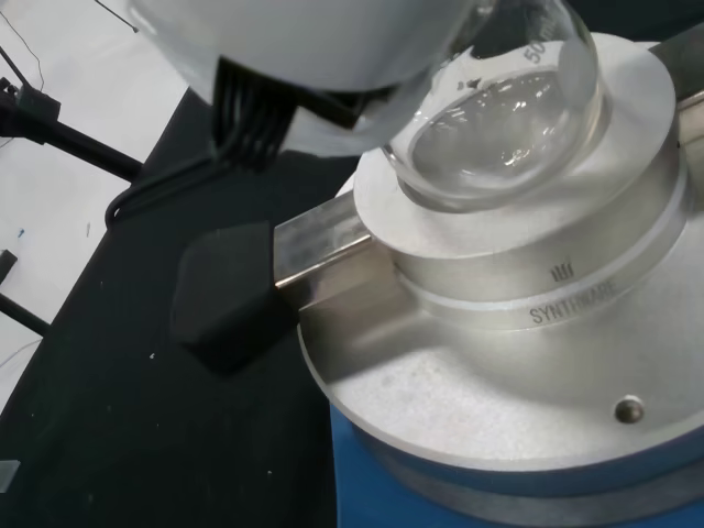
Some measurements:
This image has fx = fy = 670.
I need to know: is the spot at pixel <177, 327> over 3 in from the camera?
Yes
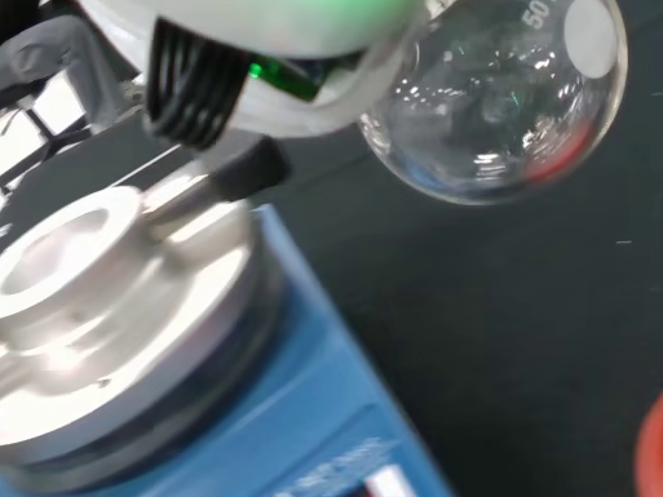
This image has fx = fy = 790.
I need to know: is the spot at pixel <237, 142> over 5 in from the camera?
Yes
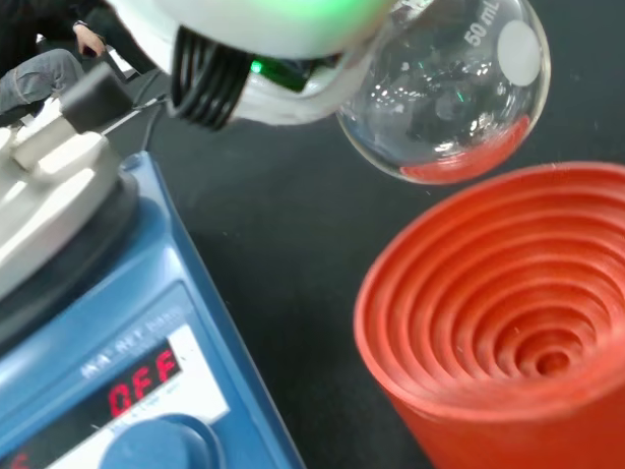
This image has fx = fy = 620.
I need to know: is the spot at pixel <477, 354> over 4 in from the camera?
Yes
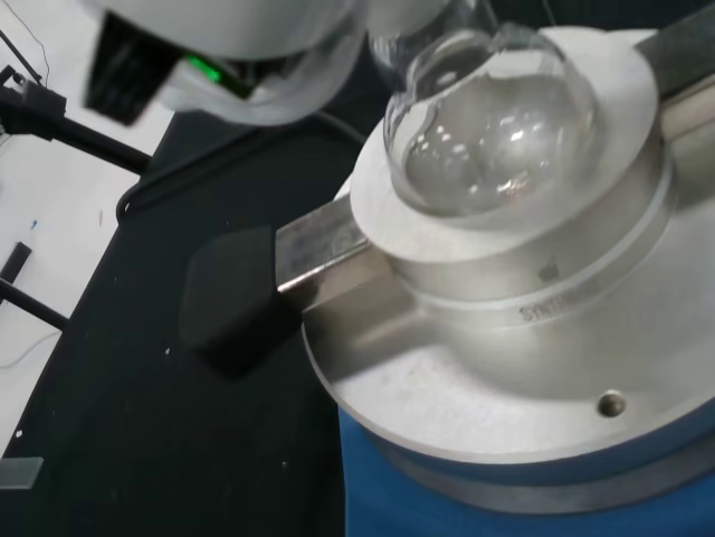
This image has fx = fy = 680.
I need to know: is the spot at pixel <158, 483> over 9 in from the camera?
Yes
